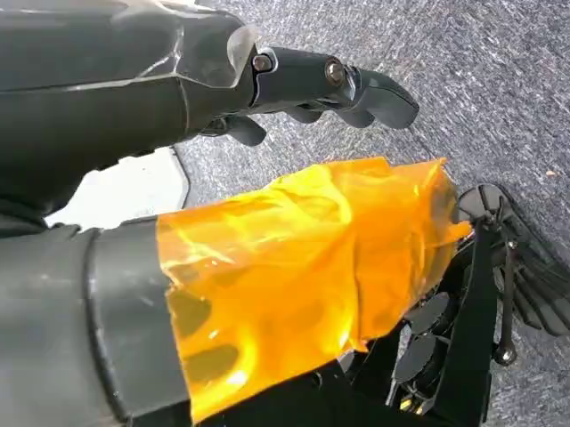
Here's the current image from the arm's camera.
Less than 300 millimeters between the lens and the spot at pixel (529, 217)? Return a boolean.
false
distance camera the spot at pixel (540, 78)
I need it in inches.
about 18.2 inches
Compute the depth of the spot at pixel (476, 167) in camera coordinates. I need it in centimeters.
about 54.5 centimeters
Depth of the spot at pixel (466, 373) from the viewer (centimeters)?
about 29.8 centimeters
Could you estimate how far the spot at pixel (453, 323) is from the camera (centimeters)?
about 34.4 centimeters
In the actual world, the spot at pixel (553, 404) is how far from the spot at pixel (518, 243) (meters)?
about 0.231 meters
